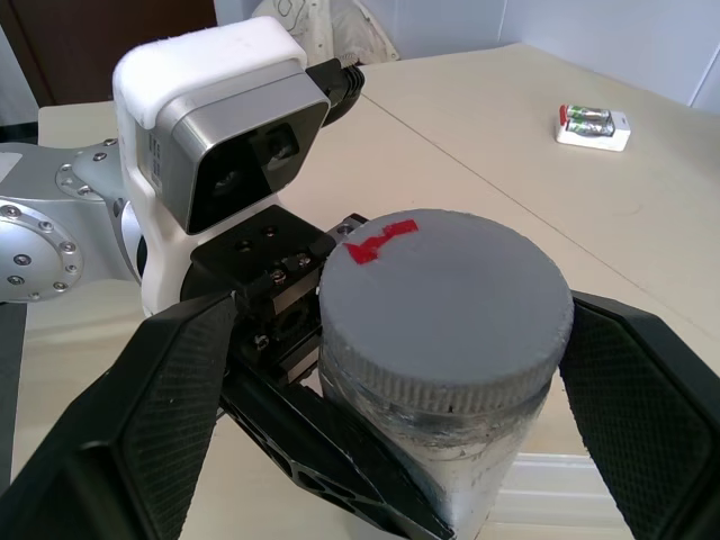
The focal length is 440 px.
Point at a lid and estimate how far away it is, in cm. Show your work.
Pixel: (440, 302)
Edges: (320, 293), (569, 330)
Size in the image = sqrt((569 - 320)^2 + (330 - 293)^2) = 252 px
Actual size: about 4.6 cm
Distance = focal length * actual size / size in the image = 440 * 4.6 / 252 = 8.0 cm
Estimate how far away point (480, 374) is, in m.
0.071
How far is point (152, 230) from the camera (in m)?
0.124
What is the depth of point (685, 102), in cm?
63.3
